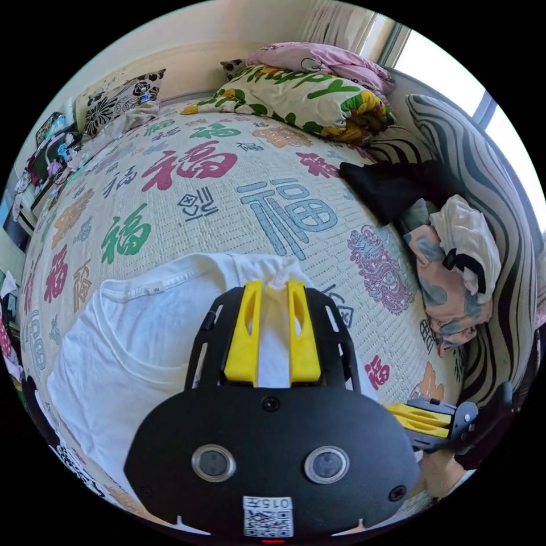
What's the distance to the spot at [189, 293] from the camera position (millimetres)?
169 mm
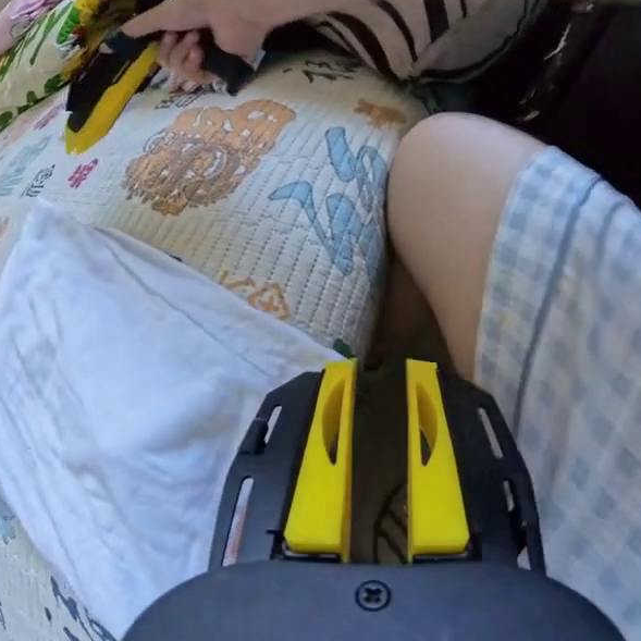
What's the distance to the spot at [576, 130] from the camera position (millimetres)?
243 mm
